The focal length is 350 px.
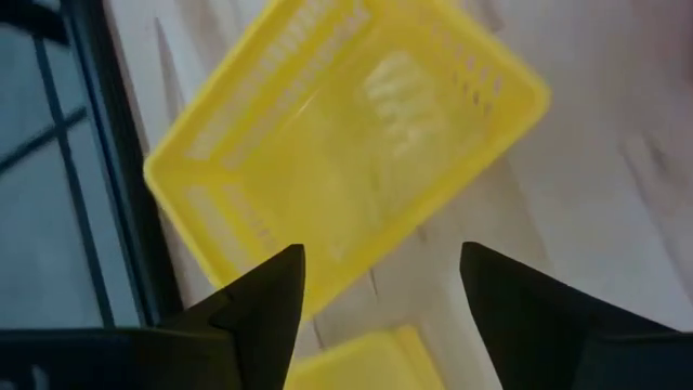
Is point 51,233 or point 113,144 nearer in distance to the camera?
point 113,144

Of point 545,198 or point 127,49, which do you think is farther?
point 127,49

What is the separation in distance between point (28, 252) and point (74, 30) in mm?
1947

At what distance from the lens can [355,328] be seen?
198 mm

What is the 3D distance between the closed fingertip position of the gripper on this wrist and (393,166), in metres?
0.089

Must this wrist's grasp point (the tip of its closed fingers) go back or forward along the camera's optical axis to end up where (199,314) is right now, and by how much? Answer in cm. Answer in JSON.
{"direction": "back", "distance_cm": 4.6}

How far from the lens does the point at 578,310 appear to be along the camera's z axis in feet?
0.209

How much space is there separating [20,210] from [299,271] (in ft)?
7.289

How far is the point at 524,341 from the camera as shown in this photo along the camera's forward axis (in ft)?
0.241

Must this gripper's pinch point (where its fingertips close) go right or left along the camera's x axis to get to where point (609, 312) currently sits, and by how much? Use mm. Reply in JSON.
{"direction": "right", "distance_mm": 37}

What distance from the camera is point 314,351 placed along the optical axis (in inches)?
8.17

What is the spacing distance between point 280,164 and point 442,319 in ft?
0.417

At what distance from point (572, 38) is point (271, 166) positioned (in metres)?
0.170

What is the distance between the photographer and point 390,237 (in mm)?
138

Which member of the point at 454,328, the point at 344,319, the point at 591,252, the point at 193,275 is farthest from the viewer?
the point at 193,275

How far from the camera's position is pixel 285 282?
3.26 inches

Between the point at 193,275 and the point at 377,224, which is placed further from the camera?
the point at 193,275

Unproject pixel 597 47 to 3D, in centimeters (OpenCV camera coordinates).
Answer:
(11.1, -6.8, 15.6)

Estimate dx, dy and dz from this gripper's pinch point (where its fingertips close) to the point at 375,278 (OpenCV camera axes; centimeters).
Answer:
(0.4, 2.5, 8.4)

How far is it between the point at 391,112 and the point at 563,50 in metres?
0.085

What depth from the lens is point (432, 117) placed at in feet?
0.597

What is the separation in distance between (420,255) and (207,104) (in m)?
0.132

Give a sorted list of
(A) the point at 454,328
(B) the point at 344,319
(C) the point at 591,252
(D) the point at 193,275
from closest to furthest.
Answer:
(C) the point at 591,252, (A) the point at 454,328, (B) the point at 344,319, (D) the point at 193,275

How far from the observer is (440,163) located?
0.180 meters

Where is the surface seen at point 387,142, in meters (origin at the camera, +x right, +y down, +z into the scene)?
(0.020, -0.031, 0.191)

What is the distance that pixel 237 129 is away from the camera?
19.9cm

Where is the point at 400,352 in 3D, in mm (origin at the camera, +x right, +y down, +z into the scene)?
(27, 83, 188)
